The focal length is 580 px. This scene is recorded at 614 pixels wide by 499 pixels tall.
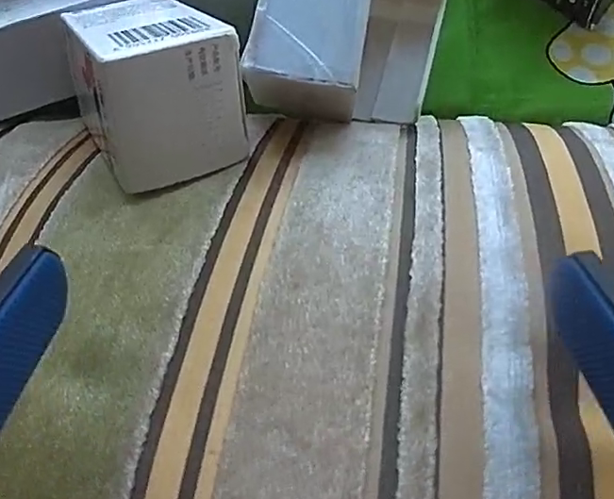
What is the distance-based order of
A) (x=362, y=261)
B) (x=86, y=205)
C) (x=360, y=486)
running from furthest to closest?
(x=86, y=205)
(x=362, y=261)
(x=360, y=486)

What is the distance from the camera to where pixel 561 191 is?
149 mm

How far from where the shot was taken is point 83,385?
12.1cm

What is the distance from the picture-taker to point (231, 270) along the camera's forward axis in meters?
0.136

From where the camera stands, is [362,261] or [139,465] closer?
[139,465]

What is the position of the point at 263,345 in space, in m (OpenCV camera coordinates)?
(-0.009, 0.021, 0.123)

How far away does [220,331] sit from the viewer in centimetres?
12.6

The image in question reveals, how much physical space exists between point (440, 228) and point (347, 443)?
0.194 ft

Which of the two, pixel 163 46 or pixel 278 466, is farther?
pixel 163 46

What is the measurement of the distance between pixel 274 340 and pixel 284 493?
3.4cm

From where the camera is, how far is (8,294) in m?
0.094

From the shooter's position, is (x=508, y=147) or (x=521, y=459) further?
(x=508, y=147)

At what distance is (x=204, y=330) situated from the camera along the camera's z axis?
0.126 m

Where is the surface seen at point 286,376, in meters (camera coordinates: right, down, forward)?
(-0.004, 0.026, 0.117)

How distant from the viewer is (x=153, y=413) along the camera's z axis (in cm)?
11.5

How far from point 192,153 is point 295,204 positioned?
3.3 centimetres

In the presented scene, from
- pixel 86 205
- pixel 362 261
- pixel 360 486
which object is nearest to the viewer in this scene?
pixel 360 486

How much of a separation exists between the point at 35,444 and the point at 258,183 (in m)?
0.090

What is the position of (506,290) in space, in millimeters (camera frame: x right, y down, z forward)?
(44, 11, 127)

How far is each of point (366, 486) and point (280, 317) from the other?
0.138ft

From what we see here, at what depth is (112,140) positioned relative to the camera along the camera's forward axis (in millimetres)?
151

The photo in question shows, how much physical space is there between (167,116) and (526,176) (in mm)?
101

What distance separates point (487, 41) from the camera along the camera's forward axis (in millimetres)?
234
